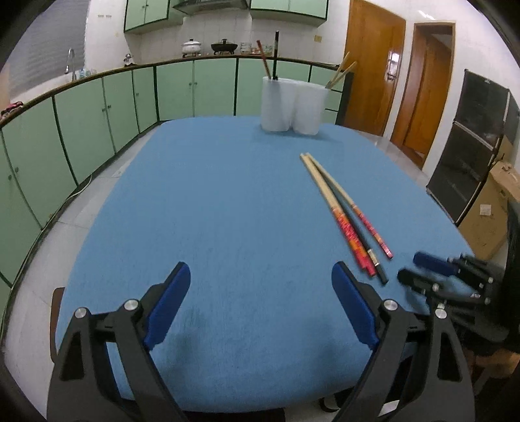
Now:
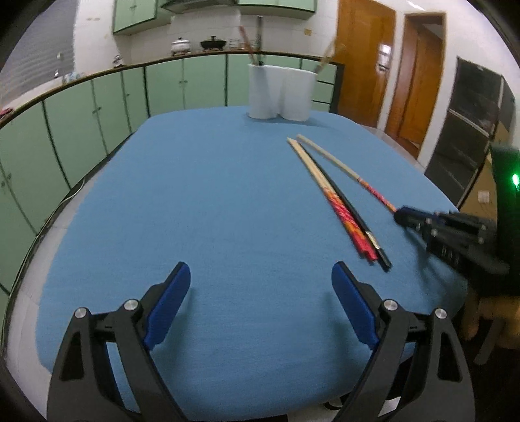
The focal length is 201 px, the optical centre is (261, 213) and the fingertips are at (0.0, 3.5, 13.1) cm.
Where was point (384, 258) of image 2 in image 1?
[383, 274]
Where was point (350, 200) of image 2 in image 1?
[356, 220]
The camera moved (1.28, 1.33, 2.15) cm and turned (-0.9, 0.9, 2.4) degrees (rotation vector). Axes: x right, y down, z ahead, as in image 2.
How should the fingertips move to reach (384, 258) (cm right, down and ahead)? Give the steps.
Match in image 1: (383, 274)
Lens distortion: too large to triangulate
Estimated depth: about 14.4 cm
Right of the camera: about 10.5 cm
Down from the camera: about 3.9 cm
Offset = (right, down, depth) - fingertips = (10.5, 3.9, 14.4) - (0.0, 3.5, 13.1) = (10.5, 0.4, 1.3) cm
Is that point where the fingertips would close? no
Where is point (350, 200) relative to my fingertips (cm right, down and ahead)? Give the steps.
Match in image 1: (356, 220)
Lens distortion: too large to triangulate
Estimated depth: about 20.8 cm
Right of the camera: about 10.0 cm
Down from the camera: about -1.4 cm
Offset = (right, down, depth) - fingertips = (10.0, -1.4, 20.8) - (0.0, 3.5, 13.1) = (10.0, -4.9, 7.7) cm
Is that point where the fingertips would close? no
